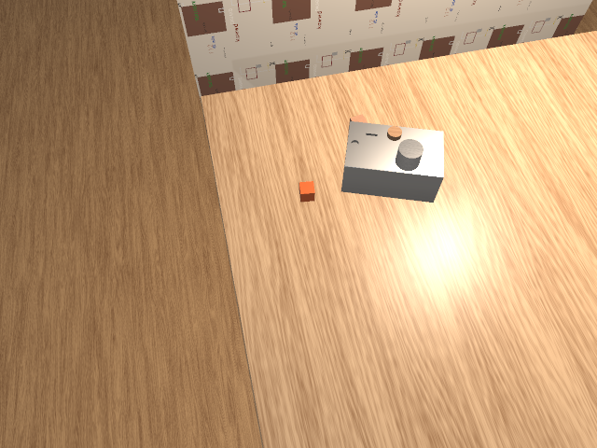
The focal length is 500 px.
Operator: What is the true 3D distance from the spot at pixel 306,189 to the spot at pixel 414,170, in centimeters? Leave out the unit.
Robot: 18.8
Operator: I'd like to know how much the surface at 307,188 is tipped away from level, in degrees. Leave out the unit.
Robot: 1
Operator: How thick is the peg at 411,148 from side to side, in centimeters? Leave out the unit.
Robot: 4.0
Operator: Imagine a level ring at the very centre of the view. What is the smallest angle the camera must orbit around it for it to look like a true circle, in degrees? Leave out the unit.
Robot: 31
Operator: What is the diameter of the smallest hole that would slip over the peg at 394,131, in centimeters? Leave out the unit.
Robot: 2.5
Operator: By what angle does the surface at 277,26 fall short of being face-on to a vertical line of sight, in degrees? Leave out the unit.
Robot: 90
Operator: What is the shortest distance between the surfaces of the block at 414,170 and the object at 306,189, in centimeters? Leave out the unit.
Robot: 5.0
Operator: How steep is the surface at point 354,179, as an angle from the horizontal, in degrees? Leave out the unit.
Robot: 90
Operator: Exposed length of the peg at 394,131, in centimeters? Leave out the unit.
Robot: 1.0
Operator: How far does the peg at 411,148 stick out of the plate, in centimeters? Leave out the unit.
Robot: 3.4
